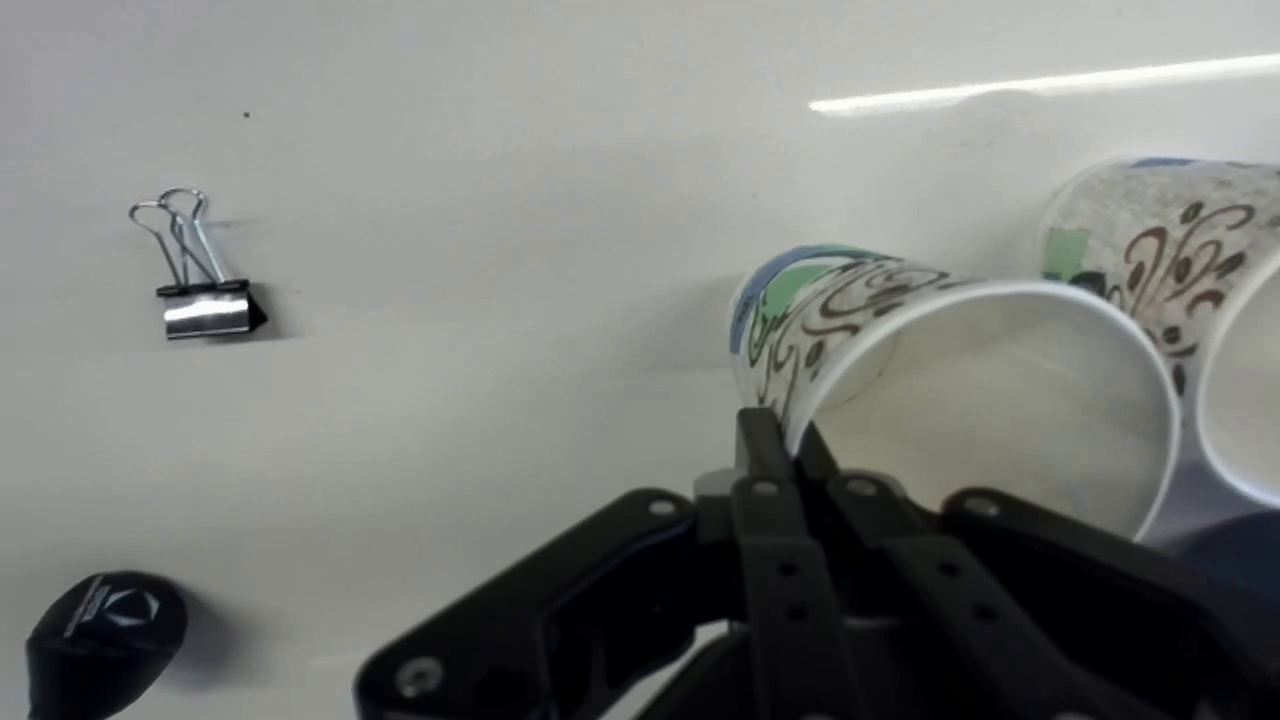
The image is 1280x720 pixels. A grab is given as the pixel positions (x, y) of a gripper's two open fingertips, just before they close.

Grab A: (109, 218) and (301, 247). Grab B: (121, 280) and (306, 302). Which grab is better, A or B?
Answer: B

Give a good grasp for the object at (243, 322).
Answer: [[110, 251], [310, 354]]

